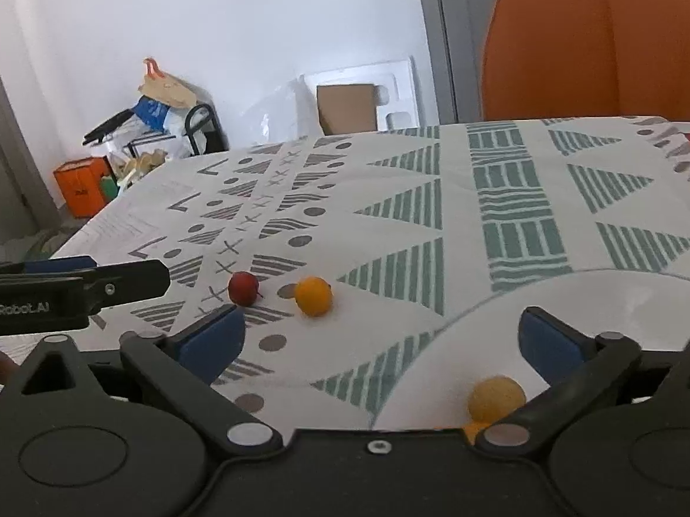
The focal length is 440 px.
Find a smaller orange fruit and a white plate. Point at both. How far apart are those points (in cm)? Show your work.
Smaller orange fruit: pixel (313, 294), depth: about 27.2 cm
White plate: pixel (661, 310), depth: about 18.6 cm
Difference across the image: about 18.6 cm
Depth difference = 27.2 - 18.6 = 8.6 cm
Distance = sqrt(difference across the image^2 + depth difference^2) = sqrt(18.6^2 + 8.6^2) = 20.5 cm
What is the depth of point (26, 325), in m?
0.13
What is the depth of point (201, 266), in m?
0.34
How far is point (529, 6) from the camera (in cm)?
61.9
